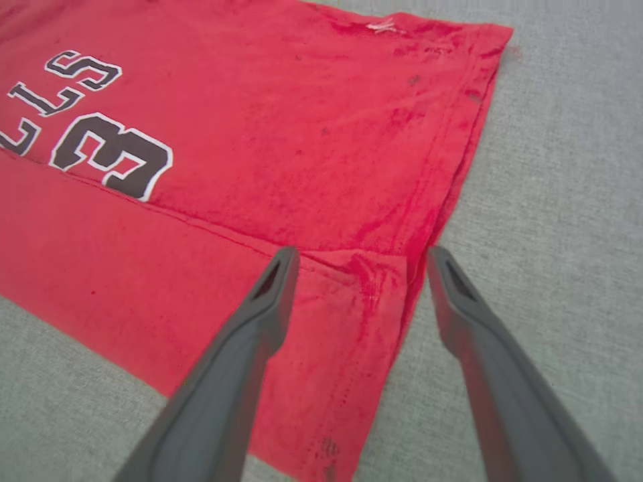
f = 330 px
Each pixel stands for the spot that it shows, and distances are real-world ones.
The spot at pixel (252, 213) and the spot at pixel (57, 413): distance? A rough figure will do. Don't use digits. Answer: thirteen centimetres
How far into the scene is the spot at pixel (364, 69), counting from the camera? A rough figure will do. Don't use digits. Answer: twenty centimetres
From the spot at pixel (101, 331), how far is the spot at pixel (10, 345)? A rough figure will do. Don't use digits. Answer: five centimetres
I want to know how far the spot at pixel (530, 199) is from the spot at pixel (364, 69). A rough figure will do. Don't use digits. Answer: twelve centimetres
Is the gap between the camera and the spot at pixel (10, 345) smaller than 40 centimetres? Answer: yes
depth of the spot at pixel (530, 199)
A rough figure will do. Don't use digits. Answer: fifteen centimetres
